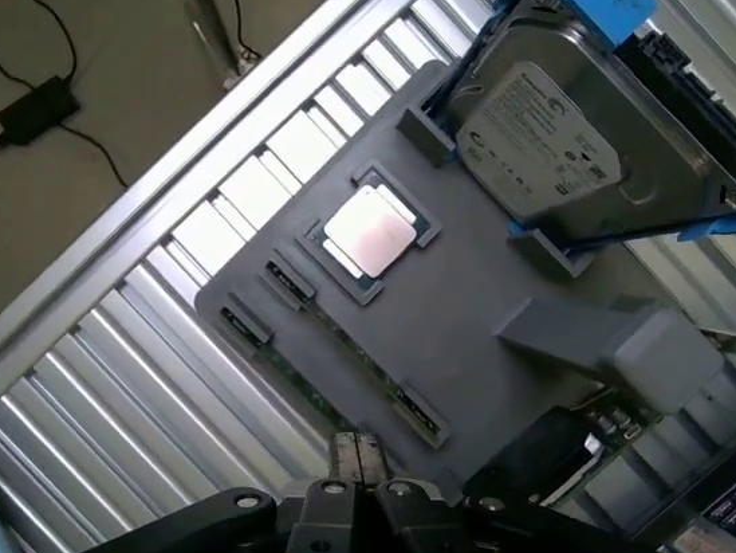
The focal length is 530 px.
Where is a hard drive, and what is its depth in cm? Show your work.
Location: (542, 132)
Opposite edges: (493, 31), (683, 221)
Span in pixels = √((683 - 493)² + (221 - 31)²) = 269 px
Real span ≈ 9.9 cm
Depth = focal length · real span / span in pixels = 530 · 9.9 / 269 = 19.5 cm
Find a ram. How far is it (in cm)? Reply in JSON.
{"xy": [313, 396], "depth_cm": 31.5}
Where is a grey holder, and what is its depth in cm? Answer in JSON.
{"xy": [460, 306], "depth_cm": 31.2}
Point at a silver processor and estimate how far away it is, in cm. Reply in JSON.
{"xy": [368, 232], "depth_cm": 29.8}
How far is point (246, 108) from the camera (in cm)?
31.7
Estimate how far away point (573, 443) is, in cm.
24.6
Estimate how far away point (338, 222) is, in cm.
29.8
